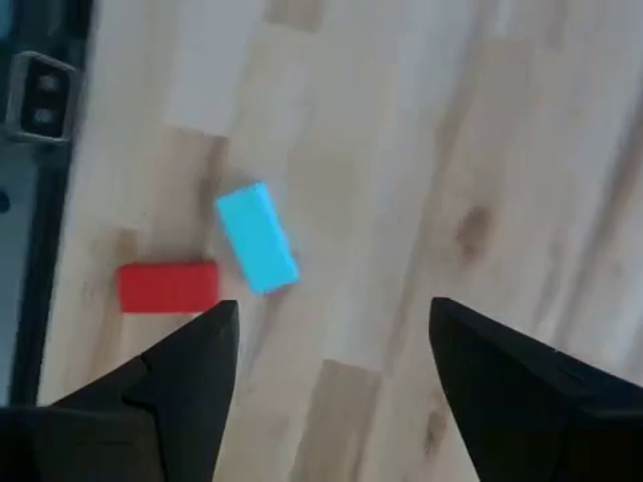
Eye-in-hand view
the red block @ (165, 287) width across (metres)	0.030
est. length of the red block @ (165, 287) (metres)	0.062
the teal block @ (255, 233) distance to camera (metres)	0.255
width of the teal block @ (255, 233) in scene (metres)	0.031
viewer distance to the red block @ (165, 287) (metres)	0.264
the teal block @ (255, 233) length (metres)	0.061
